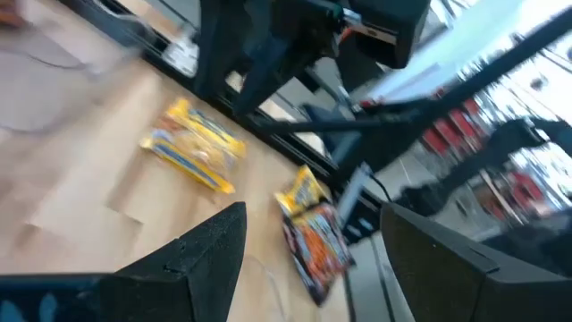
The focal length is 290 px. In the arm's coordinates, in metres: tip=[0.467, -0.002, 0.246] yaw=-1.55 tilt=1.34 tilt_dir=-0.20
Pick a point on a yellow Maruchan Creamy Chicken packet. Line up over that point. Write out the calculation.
Yellow Maruchan Creamy Chicken packet: pixel (188, 139)
Where the gripper would land: below the picture
Offset right in the picture: about -0.019 m
Offset up in the picture: about 0.259 m
Picture right, in the arm's axes = (cos(yaw), sin(yaw)) = (cos(-1.55), sin(-1.55)) = (0.021, -1.000)
Picture up, in the arm's axes = (-sin(yaw), cos(yaw)) = (1.000, 0.021)
Move = offset right * picture right + offset up * picture up = -0.019 * (0.021, -1.000) + 0.259 * (1.000, 0.021) = (0.259, 0.024) m
Target = tip + move = (0.467, -0.002) + (0.259, 0.024) = (0.726, 0.022) m
Length of the move = sqrt(0.259^2 + 0.024^2) = 0.260 m
Lined up before the move (within 0.02 m)? 0.260 >= 0.02, so no
